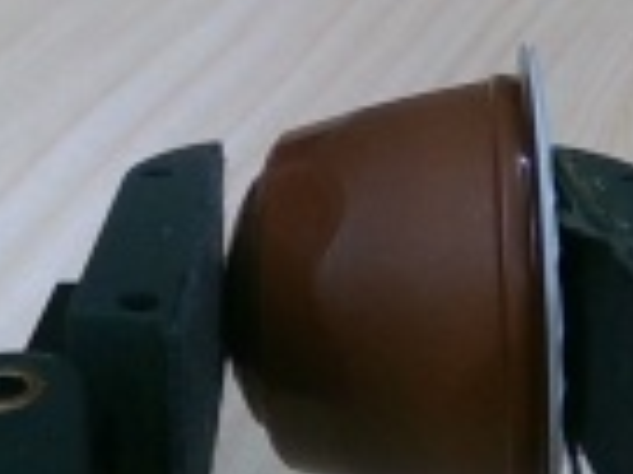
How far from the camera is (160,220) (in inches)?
3.56

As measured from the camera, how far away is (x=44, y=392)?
7.1 cm

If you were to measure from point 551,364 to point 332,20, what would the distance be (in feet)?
0.61

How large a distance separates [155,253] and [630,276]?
0.127 feet

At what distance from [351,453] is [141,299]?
0.03 meters

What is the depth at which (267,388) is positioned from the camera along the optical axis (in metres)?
0.10

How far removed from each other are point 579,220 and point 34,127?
17.0 cm

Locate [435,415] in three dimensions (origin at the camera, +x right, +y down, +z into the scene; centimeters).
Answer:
(1.0, 1.6, 9.1)

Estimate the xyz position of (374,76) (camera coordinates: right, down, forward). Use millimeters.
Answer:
(14, -40, 251)

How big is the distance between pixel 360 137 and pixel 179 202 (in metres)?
0.02

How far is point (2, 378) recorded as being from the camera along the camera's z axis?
0.240 feet

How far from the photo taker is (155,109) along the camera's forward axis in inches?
9.46

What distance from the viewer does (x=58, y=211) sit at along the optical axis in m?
0.22

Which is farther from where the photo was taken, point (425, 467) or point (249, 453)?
point (249, 453)

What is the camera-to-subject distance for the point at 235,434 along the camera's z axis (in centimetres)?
19.9

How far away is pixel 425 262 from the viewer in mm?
90

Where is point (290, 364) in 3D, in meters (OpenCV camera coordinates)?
(-0.002, 0.012, 0.095)

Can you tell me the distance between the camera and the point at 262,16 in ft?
0.85

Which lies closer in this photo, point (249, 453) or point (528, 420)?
point (528, 420)

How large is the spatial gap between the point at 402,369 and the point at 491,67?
7.05 inches
